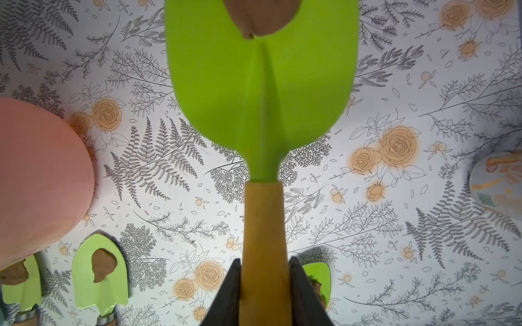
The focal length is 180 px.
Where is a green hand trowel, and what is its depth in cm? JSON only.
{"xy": [261, 91], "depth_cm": 6.8}
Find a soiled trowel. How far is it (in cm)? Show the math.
Location: (100, 290)
Opposite edges: (72, 282), (126, 278)
Apparent size = sqrt((126 - 72)^2 + (282 - 278)^2) = 54 px
Actual size: about 7.7 cm
Depth = focal length * actual size / apparent size = 180 * 7.7 / 54 = 25.7 cm
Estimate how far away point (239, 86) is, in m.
0.069
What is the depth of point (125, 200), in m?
0.245
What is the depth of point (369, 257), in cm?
22.5
